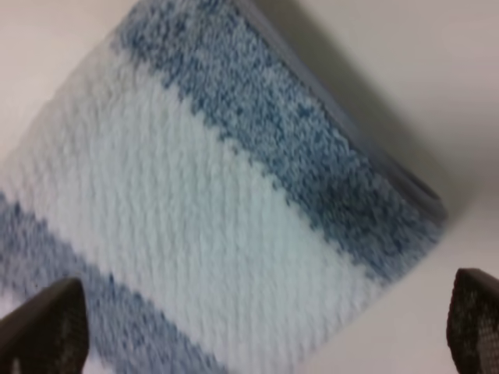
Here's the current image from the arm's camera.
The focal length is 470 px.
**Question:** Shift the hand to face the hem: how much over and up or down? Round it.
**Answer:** 4 centimeters right, then 3 centimeters up

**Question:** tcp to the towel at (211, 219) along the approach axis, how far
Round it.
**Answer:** ~10 centimeters

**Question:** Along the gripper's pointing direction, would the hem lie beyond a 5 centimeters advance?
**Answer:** yep

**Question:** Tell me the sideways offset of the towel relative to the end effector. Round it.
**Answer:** 2 centimeters left

